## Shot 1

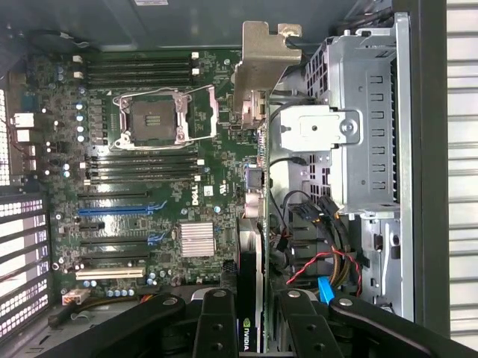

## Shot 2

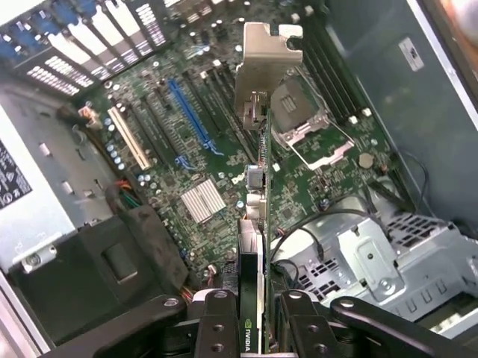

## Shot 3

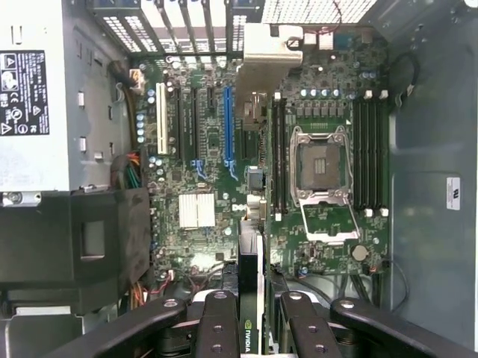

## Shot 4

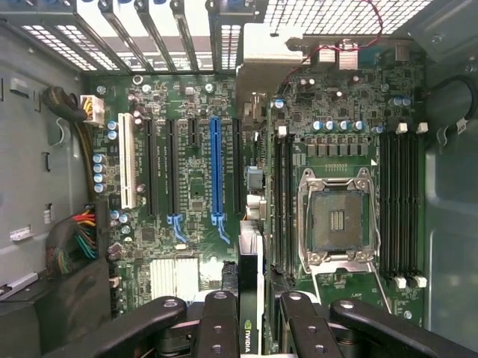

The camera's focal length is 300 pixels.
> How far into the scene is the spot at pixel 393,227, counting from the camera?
approximately 28.8 cm
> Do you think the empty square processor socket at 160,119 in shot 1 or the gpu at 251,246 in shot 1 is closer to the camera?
the gpu
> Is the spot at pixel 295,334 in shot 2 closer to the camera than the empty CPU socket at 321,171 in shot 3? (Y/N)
Y
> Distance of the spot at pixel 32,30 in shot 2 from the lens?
approximately 25.2 cm
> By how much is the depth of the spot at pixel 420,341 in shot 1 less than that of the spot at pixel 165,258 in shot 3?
29.9 cm
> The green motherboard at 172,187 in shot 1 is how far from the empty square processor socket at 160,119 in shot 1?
approximately 9.0 cm
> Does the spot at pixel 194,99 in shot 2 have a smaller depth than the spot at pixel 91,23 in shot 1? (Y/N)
N
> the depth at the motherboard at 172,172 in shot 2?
approximately 37.9 cm
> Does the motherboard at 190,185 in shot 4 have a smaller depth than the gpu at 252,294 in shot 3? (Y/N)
N
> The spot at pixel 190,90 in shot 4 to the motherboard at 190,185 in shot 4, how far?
approximately 9.0 cm
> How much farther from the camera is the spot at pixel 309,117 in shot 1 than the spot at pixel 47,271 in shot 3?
8.2 cm
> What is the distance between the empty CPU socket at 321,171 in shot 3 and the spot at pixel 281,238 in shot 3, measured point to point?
approximately 10.0 cm
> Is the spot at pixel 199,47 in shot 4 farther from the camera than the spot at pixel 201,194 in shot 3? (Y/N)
N
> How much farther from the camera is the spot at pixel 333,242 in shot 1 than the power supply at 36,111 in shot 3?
8.5 cm
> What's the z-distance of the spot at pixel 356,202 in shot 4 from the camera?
approximately 28.7 cm
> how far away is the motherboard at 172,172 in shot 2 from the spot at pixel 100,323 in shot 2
approximately 19.4 cm
